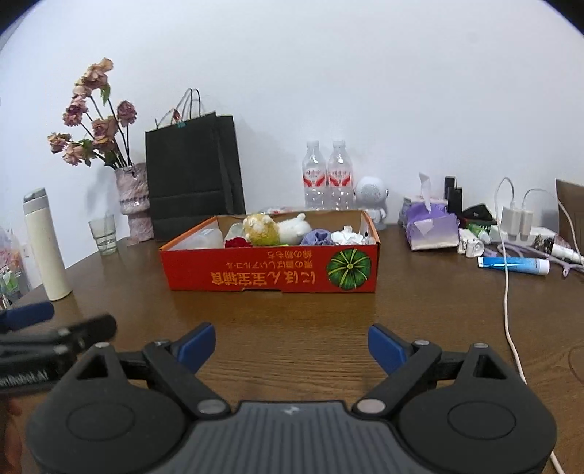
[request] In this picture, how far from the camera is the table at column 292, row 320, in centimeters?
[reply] 32.4 centimeters or so.
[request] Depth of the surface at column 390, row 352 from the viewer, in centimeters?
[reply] Around 10.6 centimeters.
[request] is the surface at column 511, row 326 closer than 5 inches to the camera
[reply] No.
